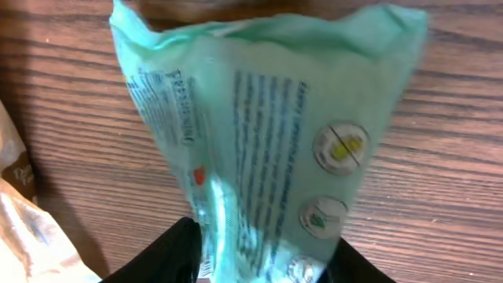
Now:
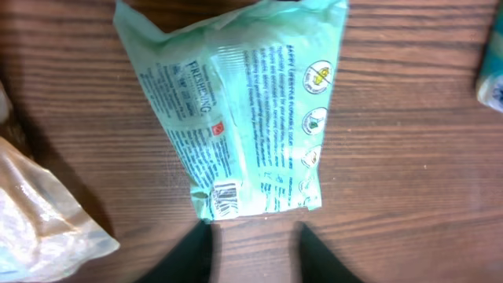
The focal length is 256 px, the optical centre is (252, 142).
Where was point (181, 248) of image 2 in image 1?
on the gripper
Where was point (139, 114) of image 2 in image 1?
[138, 170]
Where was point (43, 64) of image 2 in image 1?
[54, 115]
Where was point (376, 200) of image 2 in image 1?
out of view
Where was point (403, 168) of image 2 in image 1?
[435, 267]
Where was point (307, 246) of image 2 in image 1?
on the gripper
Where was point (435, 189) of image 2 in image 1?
out of view
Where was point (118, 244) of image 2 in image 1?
out of view
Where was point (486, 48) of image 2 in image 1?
out of view
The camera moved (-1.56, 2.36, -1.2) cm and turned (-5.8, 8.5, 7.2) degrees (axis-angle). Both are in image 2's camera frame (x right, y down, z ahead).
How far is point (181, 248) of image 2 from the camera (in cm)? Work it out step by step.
Match in image 1: it moves with the camera, so can't triangulate
Depth ≈ 7.0 cm
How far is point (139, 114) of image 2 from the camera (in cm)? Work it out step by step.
Match in image 1: (138, 170)
Lens distortion: small
Corrected for the turn = (138, 170) rotated by (5.8, -8.5, -7.2) degrees = (94, 163)
Shift in y = 163 - 114 = 49 px
Pixels from centre = 163 - 142 = 21 px
Depth = (focal length * move down - pixels from centre * move ahead) / shift = (256 * 2.36 - 21 * (-1.2)) / 49 = (604.16 - (-25.2)) / 49 = 629.36 / 49 = 12.8 cm
